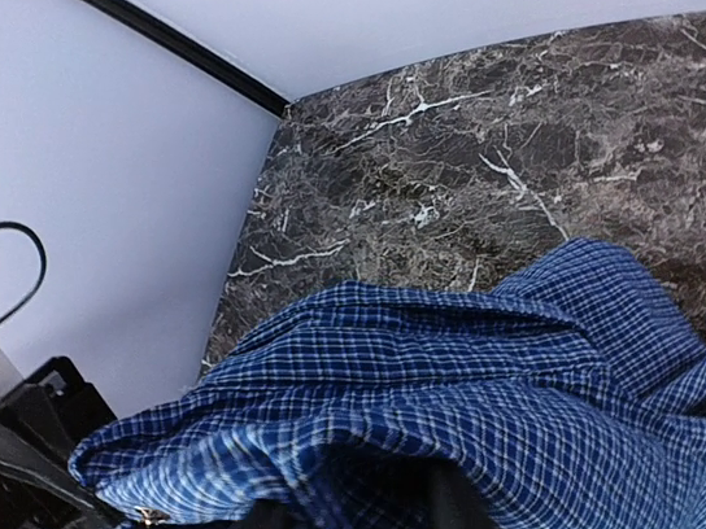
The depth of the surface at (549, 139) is 41.3 cm.
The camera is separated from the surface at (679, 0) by 31.8 cm.
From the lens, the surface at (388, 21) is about 53.6 cm away.
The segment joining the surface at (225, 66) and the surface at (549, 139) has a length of 60.4 cm.
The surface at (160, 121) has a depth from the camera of 69.1 cm.
